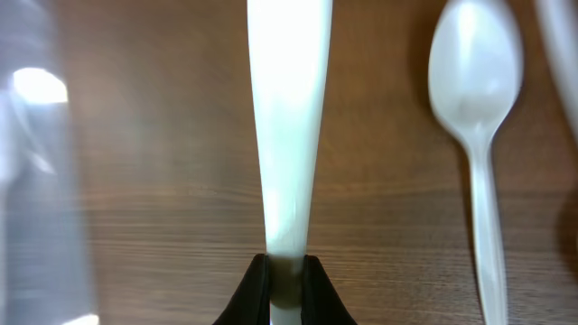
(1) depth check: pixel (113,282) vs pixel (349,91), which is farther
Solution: pixel (113,282)
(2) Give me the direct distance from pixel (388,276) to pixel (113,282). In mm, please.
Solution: 170
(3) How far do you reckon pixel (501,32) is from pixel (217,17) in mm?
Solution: 139
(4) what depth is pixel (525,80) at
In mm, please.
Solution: 137
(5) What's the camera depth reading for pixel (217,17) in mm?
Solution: 162
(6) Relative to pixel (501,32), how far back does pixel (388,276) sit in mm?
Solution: 29
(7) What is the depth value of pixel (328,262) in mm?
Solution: 161
